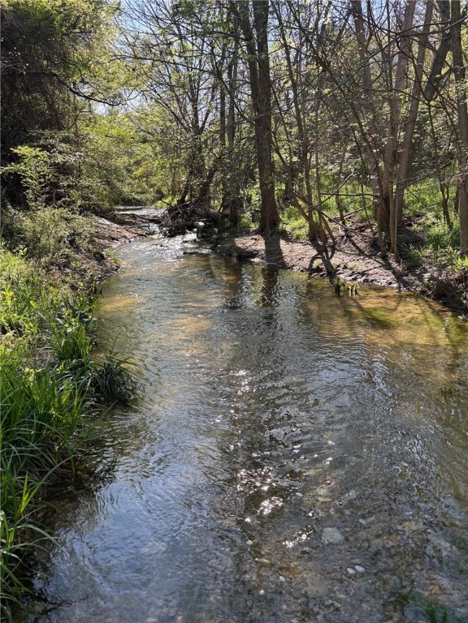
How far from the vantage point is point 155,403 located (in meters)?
5.04

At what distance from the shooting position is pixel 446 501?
342cm

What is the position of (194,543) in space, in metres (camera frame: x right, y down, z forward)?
(-0.28, 1.66, 3.07)

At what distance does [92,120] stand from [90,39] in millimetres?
3095

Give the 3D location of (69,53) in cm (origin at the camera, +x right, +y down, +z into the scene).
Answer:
(-489, -767, 1281)

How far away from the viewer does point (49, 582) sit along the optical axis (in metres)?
2.71

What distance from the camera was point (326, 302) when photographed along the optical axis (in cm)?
889

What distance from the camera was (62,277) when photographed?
880 cm

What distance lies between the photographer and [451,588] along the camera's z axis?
2.67 metres

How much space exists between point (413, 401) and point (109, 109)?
58.7ft

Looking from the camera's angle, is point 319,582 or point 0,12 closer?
point 319,582

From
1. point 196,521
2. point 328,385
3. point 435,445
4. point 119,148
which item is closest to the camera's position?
point 196,521

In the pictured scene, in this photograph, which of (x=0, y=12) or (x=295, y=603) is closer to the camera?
(x=295, y=603)

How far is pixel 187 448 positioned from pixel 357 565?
190 cm

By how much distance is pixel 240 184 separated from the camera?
42.7 ft

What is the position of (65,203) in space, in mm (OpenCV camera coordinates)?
(-5003, -3219, 12781)

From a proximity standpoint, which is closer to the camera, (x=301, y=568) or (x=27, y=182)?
(x=301, y=568)

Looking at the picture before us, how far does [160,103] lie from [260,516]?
55.6ft

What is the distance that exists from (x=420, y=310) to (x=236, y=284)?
442 cm

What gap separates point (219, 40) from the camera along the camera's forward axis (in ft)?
25.9

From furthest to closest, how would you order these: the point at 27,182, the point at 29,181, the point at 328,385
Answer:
the point at 27,182 > the point at 29,181 > the point at 328,385

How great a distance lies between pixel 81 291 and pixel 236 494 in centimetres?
534

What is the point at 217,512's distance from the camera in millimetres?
3377
